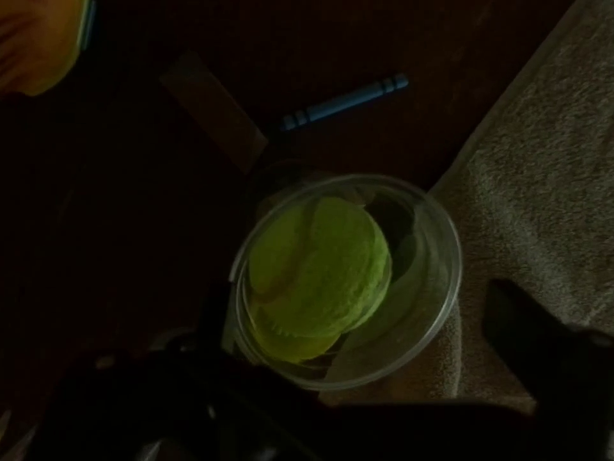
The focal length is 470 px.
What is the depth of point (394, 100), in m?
0.271
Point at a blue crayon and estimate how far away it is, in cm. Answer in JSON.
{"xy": [344, 103], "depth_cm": 26.1}
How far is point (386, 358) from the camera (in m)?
0.205
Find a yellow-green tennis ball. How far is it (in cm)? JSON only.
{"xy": [318, 262], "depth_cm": 18.4}
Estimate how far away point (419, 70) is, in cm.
26.7
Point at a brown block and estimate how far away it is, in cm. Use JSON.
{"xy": [216, 111], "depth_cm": 23.4}
